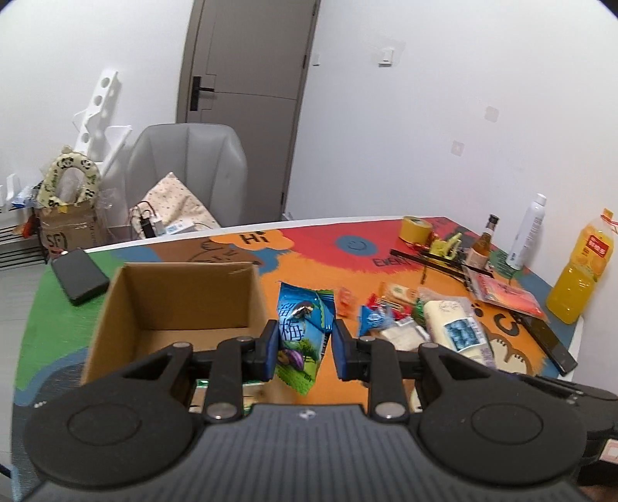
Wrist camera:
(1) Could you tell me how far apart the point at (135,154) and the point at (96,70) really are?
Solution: 104.1 cm.
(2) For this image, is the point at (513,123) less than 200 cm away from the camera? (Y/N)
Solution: Y.
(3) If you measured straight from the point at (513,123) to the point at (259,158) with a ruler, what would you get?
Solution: 170.9 cm.
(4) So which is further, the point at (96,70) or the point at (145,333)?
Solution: The point at (96,70).
